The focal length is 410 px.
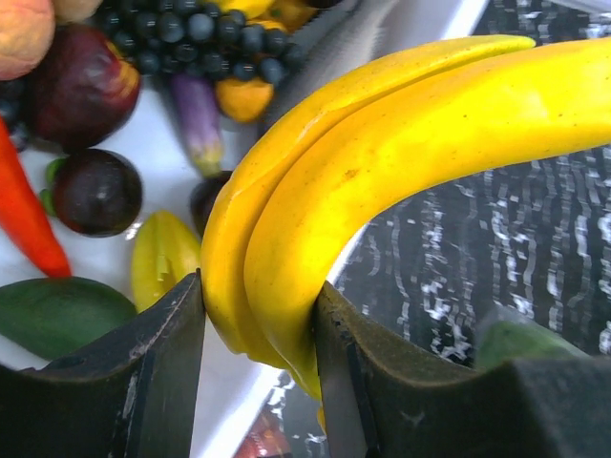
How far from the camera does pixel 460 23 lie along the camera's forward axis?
0.291m

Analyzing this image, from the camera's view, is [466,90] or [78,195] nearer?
[466,90]

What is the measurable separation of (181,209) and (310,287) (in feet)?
0.780

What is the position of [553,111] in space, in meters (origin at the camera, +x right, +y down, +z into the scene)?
(0.055, -0.026, 0.097)

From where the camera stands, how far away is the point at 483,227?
492mm

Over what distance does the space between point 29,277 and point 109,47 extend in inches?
6.90

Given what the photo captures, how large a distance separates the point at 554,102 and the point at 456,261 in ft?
1.305

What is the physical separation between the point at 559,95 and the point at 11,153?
274mm

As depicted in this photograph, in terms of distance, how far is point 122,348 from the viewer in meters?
0.078

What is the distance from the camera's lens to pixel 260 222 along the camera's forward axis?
0.379ft

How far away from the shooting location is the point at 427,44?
0.370 feet

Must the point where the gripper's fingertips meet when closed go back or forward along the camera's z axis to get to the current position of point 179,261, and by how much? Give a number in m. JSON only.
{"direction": "forward", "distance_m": 0.139}

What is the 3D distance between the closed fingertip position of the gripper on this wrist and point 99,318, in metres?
0.168

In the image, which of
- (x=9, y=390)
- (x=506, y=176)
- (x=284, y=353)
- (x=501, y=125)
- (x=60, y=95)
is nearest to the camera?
(x=9, y=390)

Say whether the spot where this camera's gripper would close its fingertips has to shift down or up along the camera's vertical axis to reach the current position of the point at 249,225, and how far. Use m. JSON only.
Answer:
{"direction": "up", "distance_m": 0.021}

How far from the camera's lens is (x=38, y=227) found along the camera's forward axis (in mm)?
259

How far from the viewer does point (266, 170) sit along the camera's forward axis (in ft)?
0.368

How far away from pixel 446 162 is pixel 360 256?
0.320m

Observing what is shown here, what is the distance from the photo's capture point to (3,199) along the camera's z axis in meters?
0.236

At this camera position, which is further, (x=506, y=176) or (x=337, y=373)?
(x=506, y=176)

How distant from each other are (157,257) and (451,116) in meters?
0.237

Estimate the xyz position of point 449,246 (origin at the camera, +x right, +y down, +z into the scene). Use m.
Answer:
(0.156, 0.020, 0.470)

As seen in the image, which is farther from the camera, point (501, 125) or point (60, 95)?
point (60, 95)

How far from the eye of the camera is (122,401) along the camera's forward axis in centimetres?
6.3

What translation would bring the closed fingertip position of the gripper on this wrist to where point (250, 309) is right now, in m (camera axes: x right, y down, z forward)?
(0.000, 0.005, -0.020)

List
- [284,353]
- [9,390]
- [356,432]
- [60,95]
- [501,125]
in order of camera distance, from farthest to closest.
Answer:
[60,95] → [284,353] → [501,125] → [356,432] → [9,390]

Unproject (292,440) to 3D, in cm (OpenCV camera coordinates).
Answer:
(-1.2, 19.7, 38.0)
